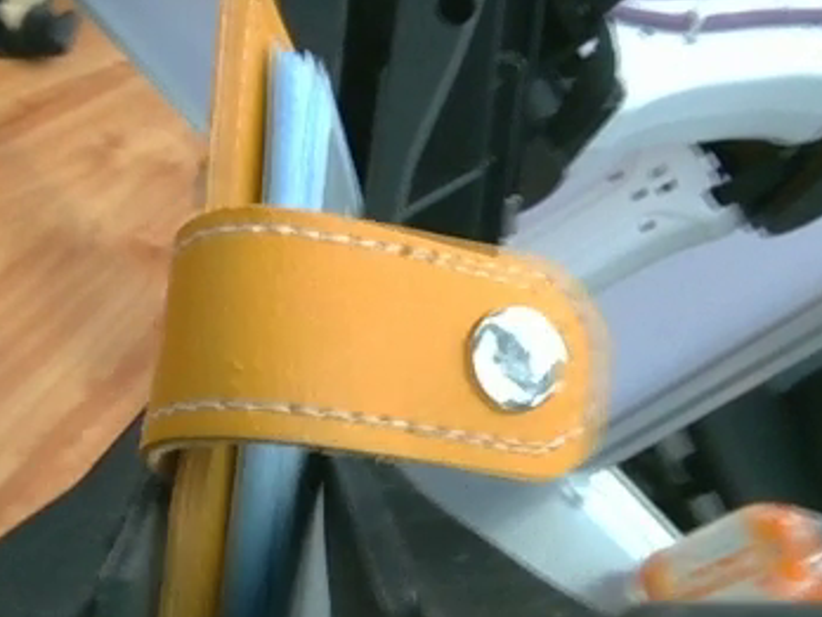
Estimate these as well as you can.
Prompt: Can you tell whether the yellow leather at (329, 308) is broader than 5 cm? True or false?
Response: false

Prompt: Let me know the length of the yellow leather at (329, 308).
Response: 4.6 cm

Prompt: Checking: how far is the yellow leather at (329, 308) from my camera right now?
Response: 10.5 cm

